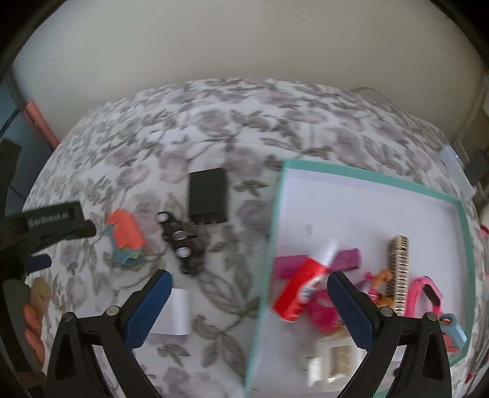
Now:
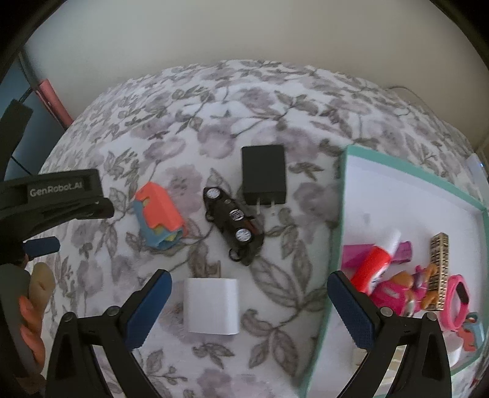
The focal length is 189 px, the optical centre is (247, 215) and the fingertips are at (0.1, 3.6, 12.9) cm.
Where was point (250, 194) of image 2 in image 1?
[194, 215]
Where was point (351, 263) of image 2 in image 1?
[284, 274]
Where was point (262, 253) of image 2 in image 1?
[207, 266]
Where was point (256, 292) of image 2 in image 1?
[204, 300]
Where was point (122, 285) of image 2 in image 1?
[102, 297]
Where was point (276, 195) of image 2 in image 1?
[216, 215]
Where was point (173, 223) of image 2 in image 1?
[136, 243]
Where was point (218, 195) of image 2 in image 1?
[167, 219]
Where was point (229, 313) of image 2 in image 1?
[182, 319]
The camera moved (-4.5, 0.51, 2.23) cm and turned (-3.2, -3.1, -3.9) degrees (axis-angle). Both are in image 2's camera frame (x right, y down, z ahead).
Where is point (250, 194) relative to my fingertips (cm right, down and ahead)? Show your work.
In image 1: (194, 215)
Lens distortion: small
With the camera's turn undone = (194, 215) rotated by (3.2, 3.1, 3.9) degrees = (205, 201)
Disparity in x = 205 - 250 = -45 px
Pixels from centre = 205 - 247 = -42 px
Depth = (focal length * move right - pixels from centre * move ahead) / disparity = (189 * (-4.5) - (-42) * 2.23) / (-45) = (-850.5 - (-93.66)) / (-45) = -756.84 / (-45) = 16.8 cm
Right of the camera = (x - centre x) * depth / focal length = (250 - 247) * 16.8 / 189 = 0.3 cm
Down from the camera = (y - centre y) * depth / focal length = (194 - 215) * 16.8 / 189 = -1.9 cm
Offset = (right, down, depth) - fingertips = (0.3, -1.9, 16.8) - (0.1, 3.6, 12.9) = (0.2, -5.5, 3.9) cm
Would closing now pinch that exact spot? no
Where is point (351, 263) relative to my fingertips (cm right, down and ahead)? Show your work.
In image 1: (284, 274)
Lens distortion: too large to triangulate
Estimated depth: about 13.6 cm
Right of the camera: about 8.6 cm
Down from the camera: about 4.0 cm
Offset = (right, down, depth) - fingertips = (8.6, 4.0, 13.6) - (0.1, 3.6, 12.9) = (8.5, 0.4, 0.7) cm
Would closing now pinch that exact spot? no
